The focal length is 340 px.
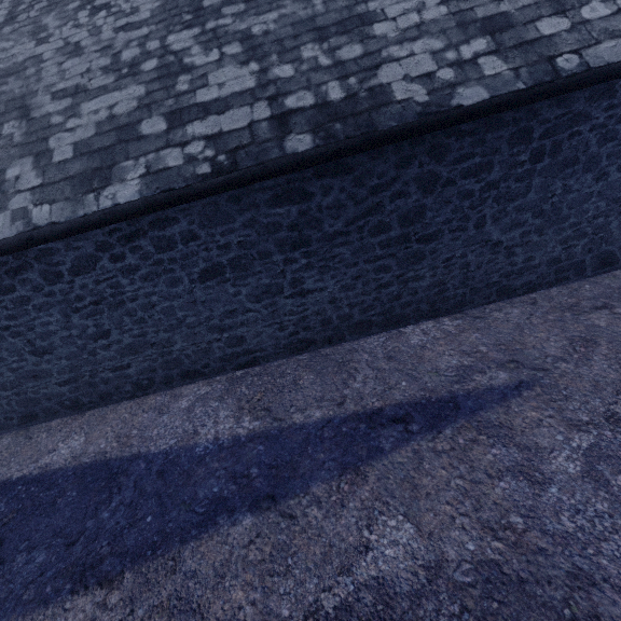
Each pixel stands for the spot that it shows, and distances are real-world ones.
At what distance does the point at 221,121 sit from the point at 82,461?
4.91 meters

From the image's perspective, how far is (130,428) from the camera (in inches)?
199

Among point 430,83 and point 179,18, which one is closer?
point 430,83

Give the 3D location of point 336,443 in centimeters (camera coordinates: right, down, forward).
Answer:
(30, 152, 401)

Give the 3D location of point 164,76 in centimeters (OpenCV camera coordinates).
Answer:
(-199, -319, 456)

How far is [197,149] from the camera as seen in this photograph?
13.6 feet

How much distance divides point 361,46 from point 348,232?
2.33 metres

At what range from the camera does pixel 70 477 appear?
14.9ft

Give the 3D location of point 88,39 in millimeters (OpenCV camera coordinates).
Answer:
(-3350, -4099, 5029)

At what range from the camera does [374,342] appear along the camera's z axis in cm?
539

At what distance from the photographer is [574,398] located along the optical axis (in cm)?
379

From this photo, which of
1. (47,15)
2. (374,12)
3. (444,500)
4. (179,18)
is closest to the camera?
(444,500)

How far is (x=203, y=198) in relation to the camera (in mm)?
4271

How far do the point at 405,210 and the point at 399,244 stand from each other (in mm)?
465

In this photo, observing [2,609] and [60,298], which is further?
[60,298]

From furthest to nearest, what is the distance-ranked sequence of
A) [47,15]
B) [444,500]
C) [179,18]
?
1. [47,15]
2. [179,18]
3. [444,500]

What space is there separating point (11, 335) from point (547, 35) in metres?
8.02

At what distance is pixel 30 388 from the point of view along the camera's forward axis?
5.34 metres

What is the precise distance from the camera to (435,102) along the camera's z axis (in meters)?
3.96

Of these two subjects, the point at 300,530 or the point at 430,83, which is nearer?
the point at 300,530

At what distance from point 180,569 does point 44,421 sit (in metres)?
4.06

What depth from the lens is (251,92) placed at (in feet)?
14.1

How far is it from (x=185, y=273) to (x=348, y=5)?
13.8 ft
